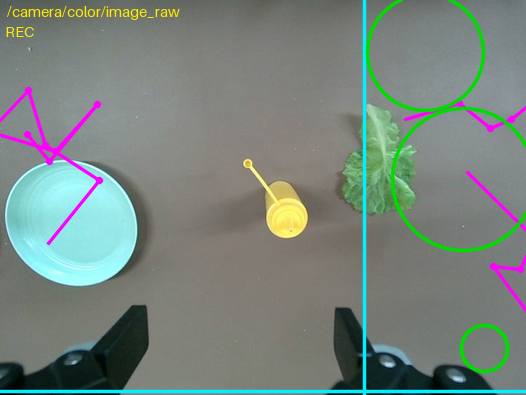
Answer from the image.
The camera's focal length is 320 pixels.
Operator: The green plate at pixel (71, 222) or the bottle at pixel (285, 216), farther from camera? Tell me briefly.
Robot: That would be the green plate.
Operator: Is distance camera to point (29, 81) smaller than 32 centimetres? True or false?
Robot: False
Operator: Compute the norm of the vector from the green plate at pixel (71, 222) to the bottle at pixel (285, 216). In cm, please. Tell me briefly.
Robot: About 36.3 centimetres, straight-line.
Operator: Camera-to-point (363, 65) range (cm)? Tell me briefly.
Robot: It's about 46.4 centimetres away.
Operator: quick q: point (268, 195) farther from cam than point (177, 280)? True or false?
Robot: False
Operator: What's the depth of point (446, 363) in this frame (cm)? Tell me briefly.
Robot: Depth: 56.3 centimetres.
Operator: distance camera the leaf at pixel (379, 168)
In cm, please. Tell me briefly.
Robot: About 47.6 centimetres.
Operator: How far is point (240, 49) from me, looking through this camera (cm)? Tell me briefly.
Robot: I'd estimate 45.8 centimetres.
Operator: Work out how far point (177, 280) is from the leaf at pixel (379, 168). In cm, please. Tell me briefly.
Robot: I get 37.1 centimetres.
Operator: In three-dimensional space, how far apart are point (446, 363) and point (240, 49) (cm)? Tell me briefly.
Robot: About 63.4 centimetres.
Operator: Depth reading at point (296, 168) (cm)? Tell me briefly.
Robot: 49.3 centimetres, roughly.
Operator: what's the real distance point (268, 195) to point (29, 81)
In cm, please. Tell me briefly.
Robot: 39.3 centimetres or so.
